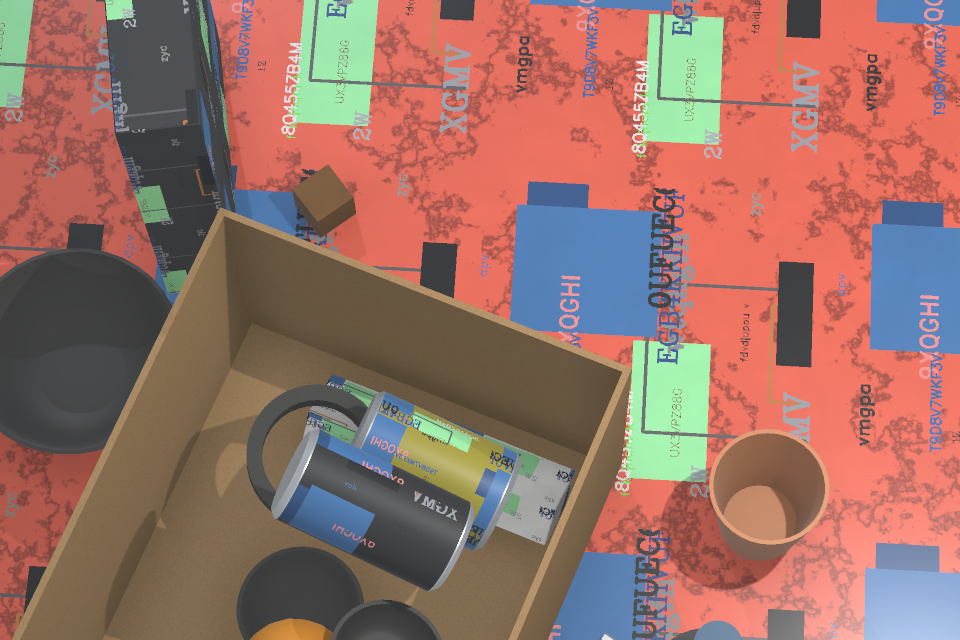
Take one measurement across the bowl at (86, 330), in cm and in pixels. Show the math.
Actual size ≈ 15.1 cm
Opposite edges: (86, 248), (86, 452)
Size in the image = 452 − 248 = 204 px
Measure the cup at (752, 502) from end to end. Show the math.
Actual size ≈ 8.7 cm
Opposite edges: (721, 534), (809, 446)
Size in the image = √((809 − 721)² + (534 − 446)²) = 124 px
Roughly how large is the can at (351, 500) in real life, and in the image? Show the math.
Actual size ≈ 12.7 cm
Opposite edges: (286, 469), (460, 552)
Size in the image = √((460 − 286)² + (552 − 469)²) = 193 px
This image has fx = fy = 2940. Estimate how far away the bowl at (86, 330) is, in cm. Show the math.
Depth = focal length × actual size ÷ size in the image = 2940 × 15.1 ÷ 204 = 217.6 cm
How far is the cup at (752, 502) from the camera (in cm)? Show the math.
Depth = focal length × actual size ÷ size in the image = 2940 × 8.7 ÷ 124 = 206.3 cm
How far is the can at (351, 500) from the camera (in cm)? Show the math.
Depth = focal length × actual size ÷ size in the image = 2940 × 12.7 ÷ 193 = 193.5 cm
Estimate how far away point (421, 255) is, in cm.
221.0
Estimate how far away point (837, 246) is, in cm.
220.7
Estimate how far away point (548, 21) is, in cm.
227.3
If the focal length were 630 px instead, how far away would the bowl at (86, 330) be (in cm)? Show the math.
Depth = focal length × actual size ÷ size in the image = 630 × 15.1 ÷ 204 = 46.6 cm
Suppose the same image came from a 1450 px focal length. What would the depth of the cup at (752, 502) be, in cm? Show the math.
Depth = focal length × actual size ÷ size in the image = 1450 × 8.7 ÷ 124 = 101.7 cm
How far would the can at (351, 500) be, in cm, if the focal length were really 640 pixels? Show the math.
Depth = focal length × actual size ÷ size in the image = 640 × 12.7 ÷ 193 = 42.1 cm
